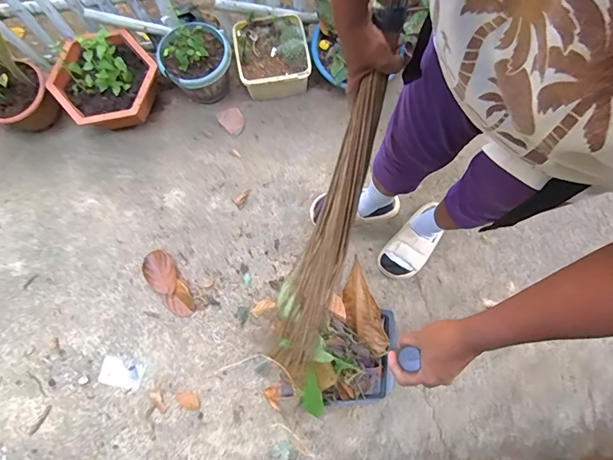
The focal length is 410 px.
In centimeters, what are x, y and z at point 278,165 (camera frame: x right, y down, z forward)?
(-7.8, -18.0, 117.0)

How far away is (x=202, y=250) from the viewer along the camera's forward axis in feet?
3.661

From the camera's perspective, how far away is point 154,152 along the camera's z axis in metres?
1.172

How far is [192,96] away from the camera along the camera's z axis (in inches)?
47.15

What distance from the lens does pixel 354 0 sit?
1.486ft

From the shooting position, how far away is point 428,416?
101.7cm

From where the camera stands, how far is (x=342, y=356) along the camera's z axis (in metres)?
0.951

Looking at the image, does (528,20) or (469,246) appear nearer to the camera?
(528,20)

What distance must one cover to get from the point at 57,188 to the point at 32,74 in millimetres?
296

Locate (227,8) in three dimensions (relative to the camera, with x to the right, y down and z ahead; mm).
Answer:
(-203, -570, 1077)

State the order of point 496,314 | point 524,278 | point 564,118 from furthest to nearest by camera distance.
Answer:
point 524,278, point 496,314, point 564,118

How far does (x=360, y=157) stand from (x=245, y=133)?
0.638m

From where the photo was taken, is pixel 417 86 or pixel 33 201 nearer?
pixel 417 86

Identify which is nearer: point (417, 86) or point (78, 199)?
point (417, 86)

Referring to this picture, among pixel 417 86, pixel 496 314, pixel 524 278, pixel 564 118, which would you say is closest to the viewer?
pixel 564 118

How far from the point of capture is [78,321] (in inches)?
42.83

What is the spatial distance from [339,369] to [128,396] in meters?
0.533

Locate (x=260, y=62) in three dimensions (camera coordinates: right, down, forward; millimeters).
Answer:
(-121, -446, 1105)

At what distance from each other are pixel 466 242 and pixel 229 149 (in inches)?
27.47

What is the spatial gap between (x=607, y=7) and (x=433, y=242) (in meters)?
0.905

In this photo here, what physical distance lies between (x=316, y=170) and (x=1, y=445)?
3.415ft

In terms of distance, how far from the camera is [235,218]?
1.130m

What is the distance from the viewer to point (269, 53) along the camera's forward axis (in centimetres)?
112.0
